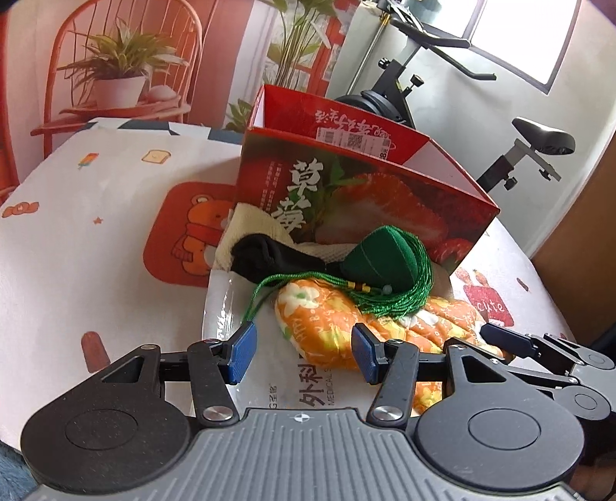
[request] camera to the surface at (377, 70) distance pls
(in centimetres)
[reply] roughly 123.5 cm
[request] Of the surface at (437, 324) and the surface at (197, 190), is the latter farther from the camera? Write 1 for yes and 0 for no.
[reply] 1
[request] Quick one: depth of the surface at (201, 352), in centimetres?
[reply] roughly 9.1 cm
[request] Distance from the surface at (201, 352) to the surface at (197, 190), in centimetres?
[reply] roughly 31.0 cm
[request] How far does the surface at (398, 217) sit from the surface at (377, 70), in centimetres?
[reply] roughly 136.7 cm
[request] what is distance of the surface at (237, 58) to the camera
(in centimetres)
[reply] roughly 66.4 cm
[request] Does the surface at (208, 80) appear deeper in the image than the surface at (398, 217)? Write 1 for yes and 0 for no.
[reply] 1
